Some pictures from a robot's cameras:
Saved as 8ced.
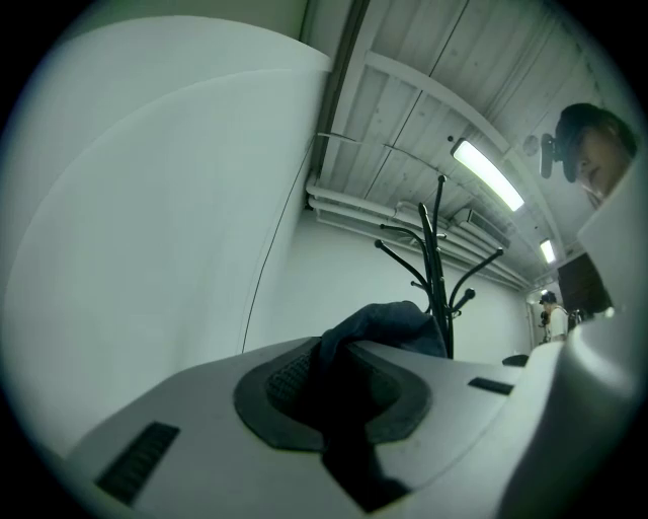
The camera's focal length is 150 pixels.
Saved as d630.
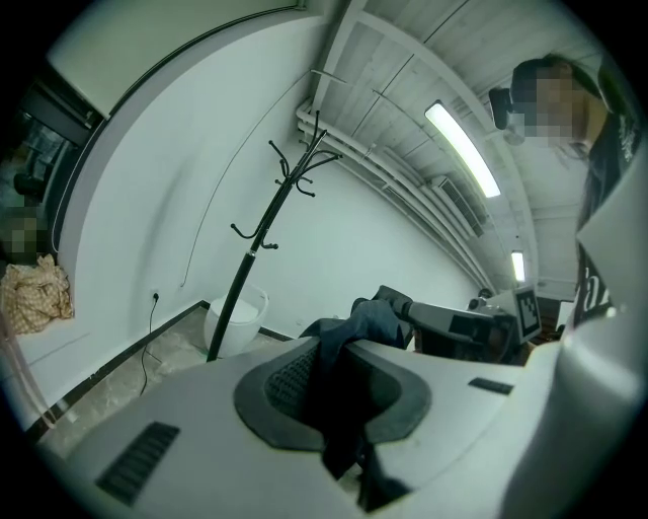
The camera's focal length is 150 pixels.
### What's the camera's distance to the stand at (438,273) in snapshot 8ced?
0.36 meters

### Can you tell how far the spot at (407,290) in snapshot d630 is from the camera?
2.37 meters

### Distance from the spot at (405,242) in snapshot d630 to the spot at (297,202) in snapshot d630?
1.77 meters

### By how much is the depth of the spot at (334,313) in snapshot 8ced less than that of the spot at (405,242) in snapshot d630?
0.88 meters

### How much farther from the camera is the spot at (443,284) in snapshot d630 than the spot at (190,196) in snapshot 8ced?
2.44 meters

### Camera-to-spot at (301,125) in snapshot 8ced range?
0.67 meters

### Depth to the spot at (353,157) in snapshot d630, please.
1.72 meters

